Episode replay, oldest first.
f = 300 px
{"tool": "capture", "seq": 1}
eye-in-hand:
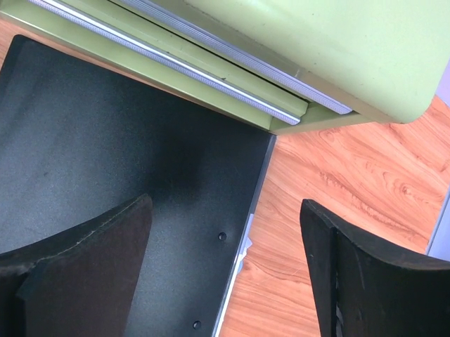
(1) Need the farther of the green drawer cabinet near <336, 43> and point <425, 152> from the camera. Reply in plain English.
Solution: Of the two, the green drawer cabinet near <336, 43> and point <425, 152>, the farther is point <425, 152>.
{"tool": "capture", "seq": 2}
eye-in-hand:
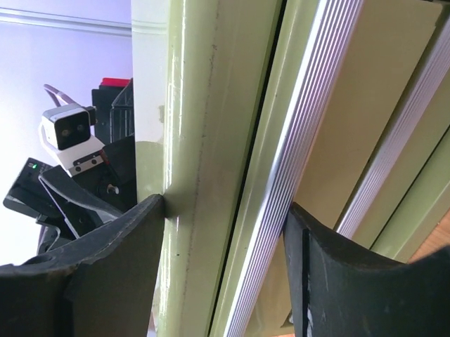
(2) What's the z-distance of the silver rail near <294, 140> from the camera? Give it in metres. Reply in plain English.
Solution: The silver rail near <294, 140> lies at roughly 0.102 metres from the camera.
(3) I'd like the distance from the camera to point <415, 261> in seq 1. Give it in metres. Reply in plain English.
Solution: Measured from the camera, point <415, 261> in seq 1 is 0.068 metres away.
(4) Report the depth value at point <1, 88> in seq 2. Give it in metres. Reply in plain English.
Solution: Along the camera's viewing axis, point <1, 88> in seq 2 is 0.842 metres out.
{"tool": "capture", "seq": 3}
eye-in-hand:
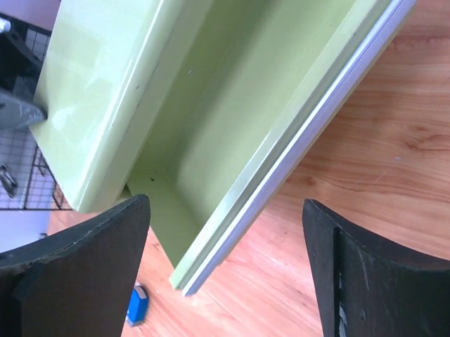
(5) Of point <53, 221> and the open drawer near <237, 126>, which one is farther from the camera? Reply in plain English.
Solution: Seen from the camera, of the open drawer near <237, 126> and point <53, 221> the further one is point <53, 221>.
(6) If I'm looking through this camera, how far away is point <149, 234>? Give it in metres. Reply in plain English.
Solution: In camera coordinates, point <149, 234> has a depth of 0.503 metres.
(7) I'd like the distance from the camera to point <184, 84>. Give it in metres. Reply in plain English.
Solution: The camera is separated from point <184, 84> by 0.282 metres.
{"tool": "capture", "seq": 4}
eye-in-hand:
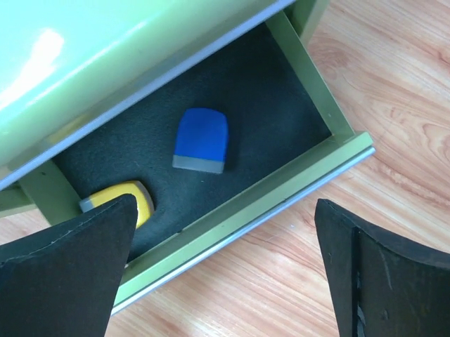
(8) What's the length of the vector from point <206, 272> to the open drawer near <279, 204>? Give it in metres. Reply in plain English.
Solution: Measured in 3D, the distance from point <206, 272> to the open drawer near <279, 204> is 0.121 metres.
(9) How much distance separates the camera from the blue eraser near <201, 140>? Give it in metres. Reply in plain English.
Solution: The range from the camera to the blue eraser near <201, 140> is 0.252 metres.
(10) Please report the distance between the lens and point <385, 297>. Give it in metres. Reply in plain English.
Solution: Looking through the camera, point <385, 297> is about 0.076 metres away.
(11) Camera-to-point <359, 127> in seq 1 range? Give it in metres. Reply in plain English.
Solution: Point <359, 127> in seq 1 sits 0.379 metres from the camera.
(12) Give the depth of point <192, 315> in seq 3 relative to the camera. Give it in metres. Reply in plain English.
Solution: Looking through the camera, point <192, 315> in seq 3 is about 0.410 metres away.
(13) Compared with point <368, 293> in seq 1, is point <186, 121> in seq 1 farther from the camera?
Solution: Yep
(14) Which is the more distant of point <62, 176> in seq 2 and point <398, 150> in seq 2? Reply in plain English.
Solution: Out of point <62, 176> in seq 2 and point <398, 150> in seq 2, the one further from the camera is point <62, 176> in seq 2.
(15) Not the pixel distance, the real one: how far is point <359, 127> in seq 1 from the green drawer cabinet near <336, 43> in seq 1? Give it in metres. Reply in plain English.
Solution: The distance of point <359, 127> in seq 1 from the green drawer cabinet near <336, 43> in seq 1 is about 0.265 metres.
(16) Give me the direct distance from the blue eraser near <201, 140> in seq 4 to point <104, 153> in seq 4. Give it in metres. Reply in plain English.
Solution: The distance of the blue eraser near <201, 140> in seq 4 from point <104, 153> in seq 4 is about 0.096 metres.
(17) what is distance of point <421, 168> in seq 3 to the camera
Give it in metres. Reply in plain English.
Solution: Point <421, 168> in seq 3 is at a depth of 0.230 metres.
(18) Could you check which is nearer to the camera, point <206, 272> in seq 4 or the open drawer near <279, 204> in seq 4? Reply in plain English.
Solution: Looking at point <206, 272> in seq 4 and the open drawer near <279, 204> in seq 4, the camera sits closer to the open drawer near <279, 204> in seq 4.
